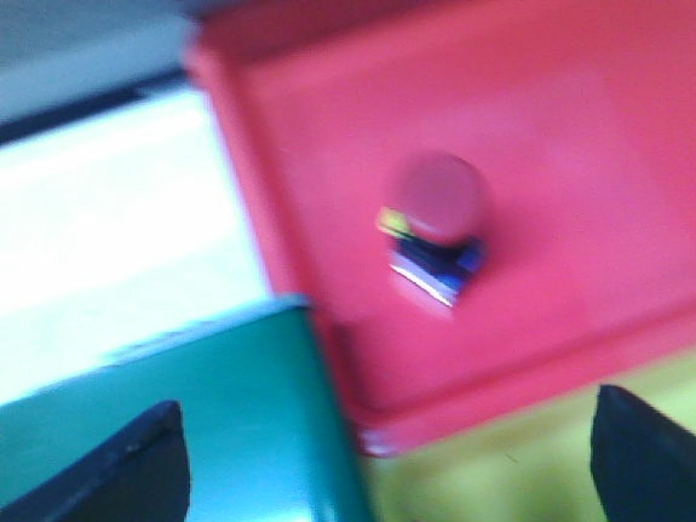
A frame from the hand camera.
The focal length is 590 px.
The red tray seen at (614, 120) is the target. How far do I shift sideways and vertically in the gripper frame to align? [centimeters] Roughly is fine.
12 right and 4 up
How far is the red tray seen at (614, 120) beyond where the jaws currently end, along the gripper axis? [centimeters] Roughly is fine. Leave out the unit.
24
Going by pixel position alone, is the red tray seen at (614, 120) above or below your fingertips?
above
